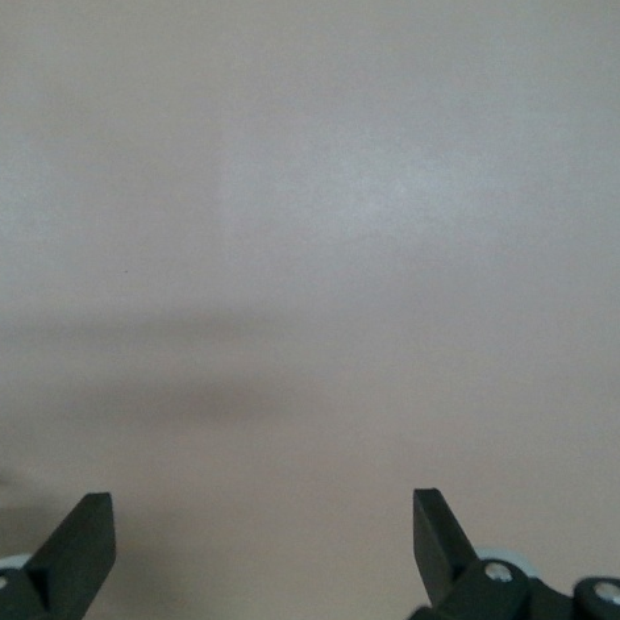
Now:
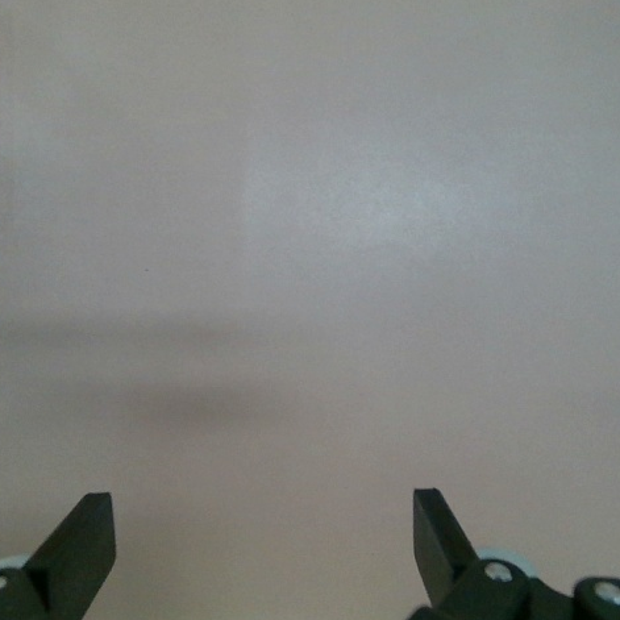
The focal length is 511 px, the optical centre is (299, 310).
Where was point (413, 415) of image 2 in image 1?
[405, 408]
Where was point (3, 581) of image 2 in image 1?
on the gripper
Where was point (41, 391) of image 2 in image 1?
[25, 399]
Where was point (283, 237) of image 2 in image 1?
[263, 232]
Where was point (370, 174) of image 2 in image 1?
[350, 163]
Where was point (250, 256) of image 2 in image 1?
[230, 252]
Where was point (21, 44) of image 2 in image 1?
out of view
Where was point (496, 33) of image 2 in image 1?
[475, 10]
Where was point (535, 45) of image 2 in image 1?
[515, 20]
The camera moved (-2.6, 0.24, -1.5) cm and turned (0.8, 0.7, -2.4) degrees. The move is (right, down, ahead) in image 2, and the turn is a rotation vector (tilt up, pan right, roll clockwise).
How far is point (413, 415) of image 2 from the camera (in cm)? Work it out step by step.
Same point in image 1: (405, 408)
Lens distortion: small
Without the rotation = (405, 408) rotated by (-0.8, -0.7, 2.4) degrees = (394, 419)
Disparity in x = 394 - 413 = -19 px
Pixels from centre = 394 - 299 = 95 px
Depth = (focal length · move right - pixels from centre · move ahead) / disparity = (511 · (-2.6) - 95 · (-1.5)) / (-19) = (-1328.6 - (-142.5)) / (-19) = -1186.1 / (-19) = 62.4 cm
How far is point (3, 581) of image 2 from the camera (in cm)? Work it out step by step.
Same point in image 1: it moves with the camera, so can't triangulate
Estimated depth ≈ 10.5 cm
